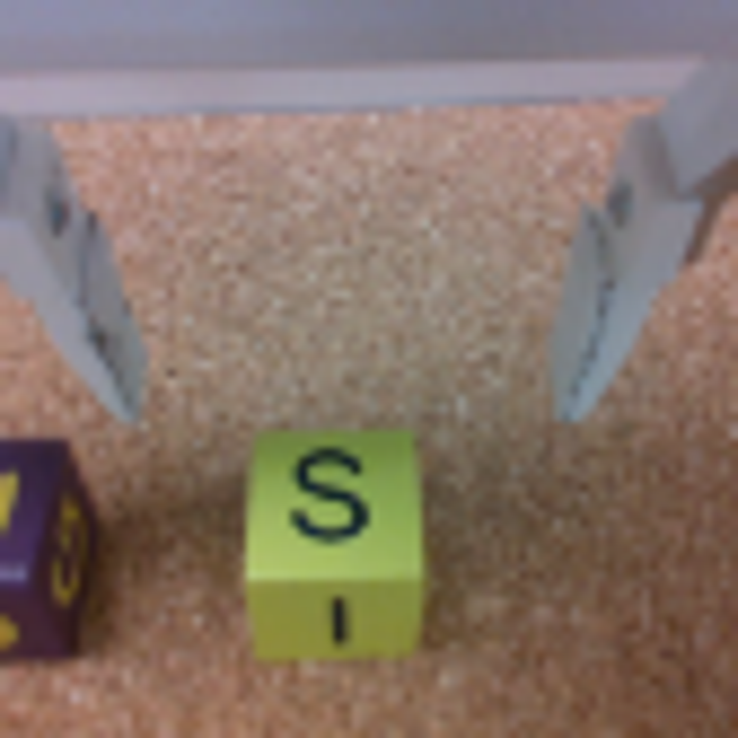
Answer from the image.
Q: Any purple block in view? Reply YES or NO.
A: YES
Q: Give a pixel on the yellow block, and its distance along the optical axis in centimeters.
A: (338, 540), 17 centimetres
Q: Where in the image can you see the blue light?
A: blue light not found
